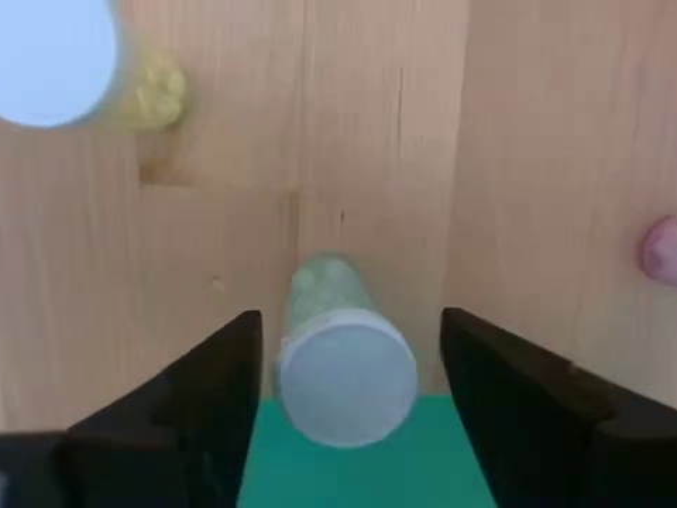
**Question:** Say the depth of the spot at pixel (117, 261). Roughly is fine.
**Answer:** 14 cm.

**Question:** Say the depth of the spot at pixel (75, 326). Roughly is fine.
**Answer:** 14 cm.

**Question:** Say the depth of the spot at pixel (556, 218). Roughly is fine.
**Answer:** 15 cm.

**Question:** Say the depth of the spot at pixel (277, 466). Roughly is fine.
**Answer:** 15 cm.

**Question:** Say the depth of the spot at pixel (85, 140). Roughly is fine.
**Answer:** 13 cm.

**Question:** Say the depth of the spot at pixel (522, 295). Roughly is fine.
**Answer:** 15 cm.

